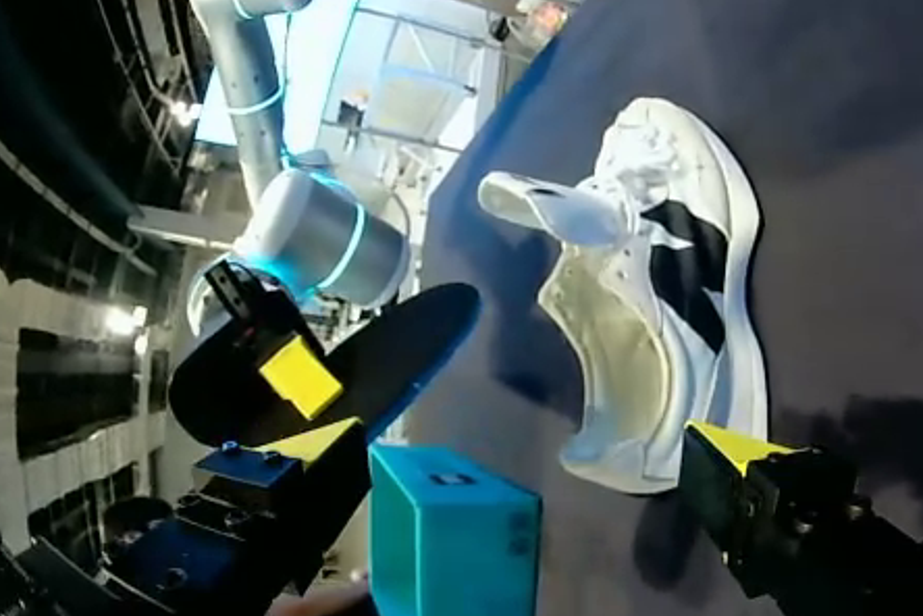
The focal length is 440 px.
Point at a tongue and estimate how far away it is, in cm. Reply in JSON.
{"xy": [574, 215], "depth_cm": 23.3}
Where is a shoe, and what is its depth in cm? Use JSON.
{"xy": [643, 292], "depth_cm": 22.9}
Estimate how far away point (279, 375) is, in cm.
17.3
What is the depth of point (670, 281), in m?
0.237
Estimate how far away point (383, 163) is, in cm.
393.2
